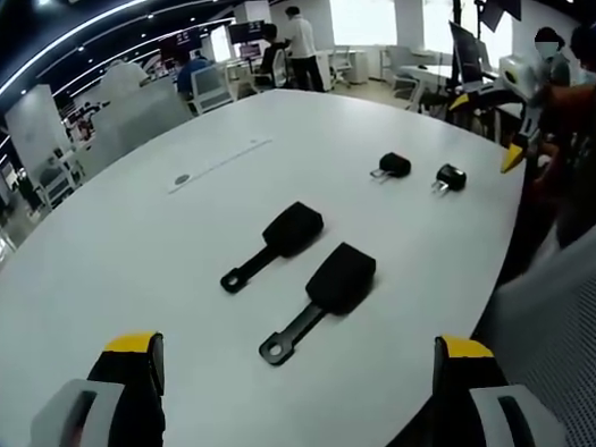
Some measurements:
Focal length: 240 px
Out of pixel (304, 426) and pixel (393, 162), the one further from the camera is pixel (393, 162).
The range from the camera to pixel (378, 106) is 71.7 centimeters.
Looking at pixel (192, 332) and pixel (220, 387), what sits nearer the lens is pixel (220, 387).
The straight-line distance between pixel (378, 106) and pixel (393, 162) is 44.0 centimeters.
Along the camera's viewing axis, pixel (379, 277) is 27.0 centimeters out.
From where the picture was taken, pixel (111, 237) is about 40.1 centimeters away.
